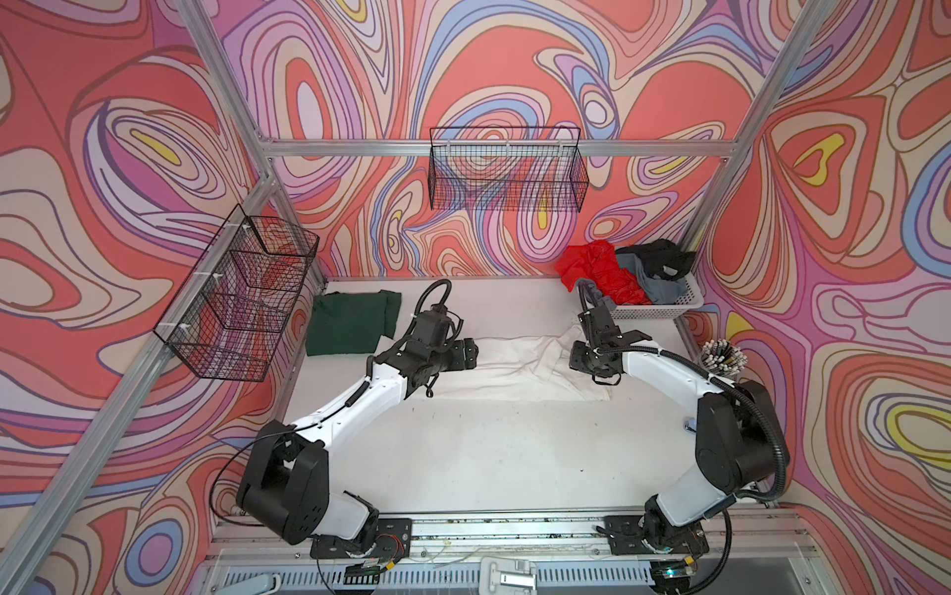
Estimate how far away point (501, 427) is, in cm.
91.5
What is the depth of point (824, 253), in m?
0.706
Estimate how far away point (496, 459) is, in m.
0.858
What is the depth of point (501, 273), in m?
1.288
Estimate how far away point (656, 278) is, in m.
1.109
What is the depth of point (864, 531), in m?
0.636
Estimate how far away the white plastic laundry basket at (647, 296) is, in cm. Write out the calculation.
Physical size ≈ 14.4 cm
Opposite edges: (647, 272), (647, 321)
Size in pixels = 321 − 272 = 49 px
Focal length ≈ 360 px
Distance from the camera = focal length × physical size / size in pixels = 360 × 14.4 / 49 = 105.8 cm
